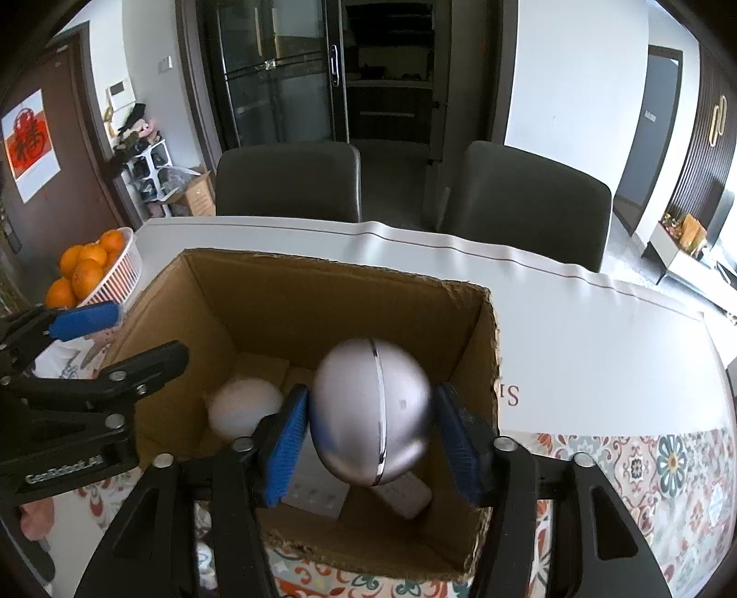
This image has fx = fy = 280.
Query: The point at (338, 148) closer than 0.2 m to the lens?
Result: Nope.
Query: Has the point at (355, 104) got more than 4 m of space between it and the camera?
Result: Nope.
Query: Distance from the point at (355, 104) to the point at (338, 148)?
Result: 2.8 m.
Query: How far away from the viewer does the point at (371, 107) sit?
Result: 2.4 m.
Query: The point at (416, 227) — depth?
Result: 1.6 m.
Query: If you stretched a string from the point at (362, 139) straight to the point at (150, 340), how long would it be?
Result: 3.3 m.
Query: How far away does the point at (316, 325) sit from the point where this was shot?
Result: 0.2 m.
